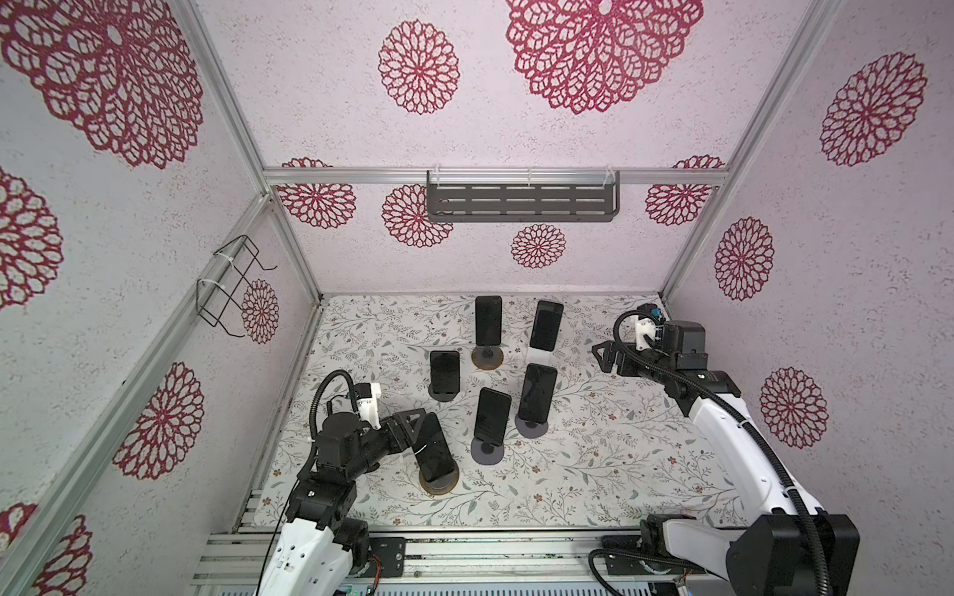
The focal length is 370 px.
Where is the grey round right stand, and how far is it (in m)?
(528, 428), 0.937 m
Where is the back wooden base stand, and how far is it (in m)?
(485, 357), 1.074 m
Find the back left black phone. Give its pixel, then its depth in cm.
(488, 308), 96.4 cm
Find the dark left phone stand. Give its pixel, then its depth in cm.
(439, 392), 96.1 cm
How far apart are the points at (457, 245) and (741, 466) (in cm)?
89.1
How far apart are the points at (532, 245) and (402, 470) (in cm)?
74.3
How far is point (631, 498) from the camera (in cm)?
83.3
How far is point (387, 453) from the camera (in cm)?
69.2
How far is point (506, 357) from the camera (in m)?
1.080
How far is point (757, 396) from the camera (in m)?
0.892
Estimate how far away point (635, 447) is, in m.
0.908
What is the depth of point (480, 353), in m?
1.077
